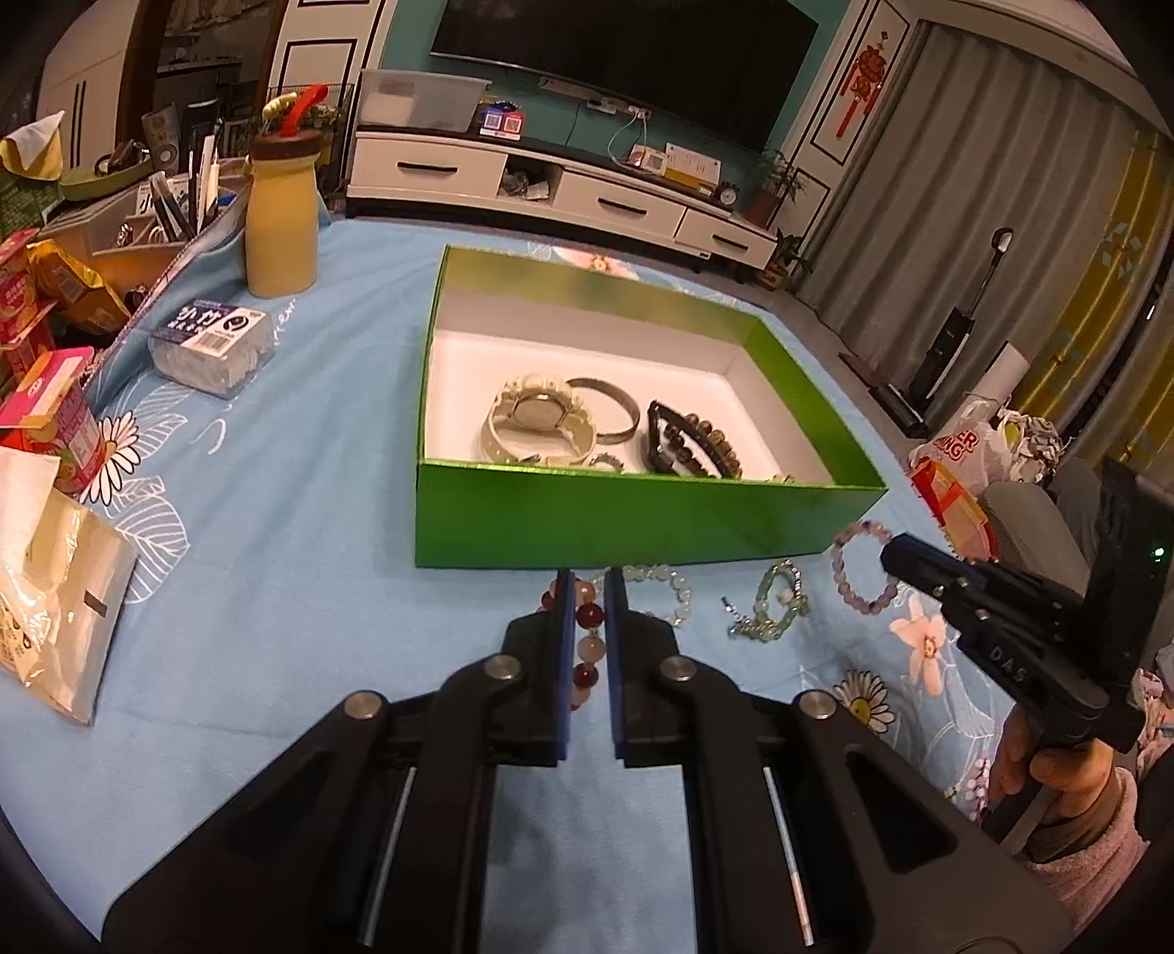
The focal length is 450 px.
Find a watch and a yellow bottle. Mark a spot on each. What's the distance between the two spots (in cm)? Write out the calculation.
Watch: pixel (544, 405), depth: about 26.1 cm
Yellow bottle: pixel (283, 200), depth: about 24.8 cm
Gap in the image plane: about 27.4 cm
Depth gap = 26.1 - 24.8 = 1.3 cm
Straight-line distance = sqrt(gap in the image plane^2 + depth gap^2) = sqrt(27.4^2 + 1.3^2) = 27.4 cm
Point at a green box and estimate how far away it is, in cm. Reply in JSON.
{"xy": [478, 514], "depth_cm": 17.5}
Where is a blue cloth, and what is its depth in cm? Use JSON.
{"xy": [279, 594], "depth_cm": 16.1}
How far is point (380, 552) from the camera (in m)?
0.20
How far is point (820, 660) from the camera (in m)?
0.23
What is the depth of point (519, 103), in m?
1.50
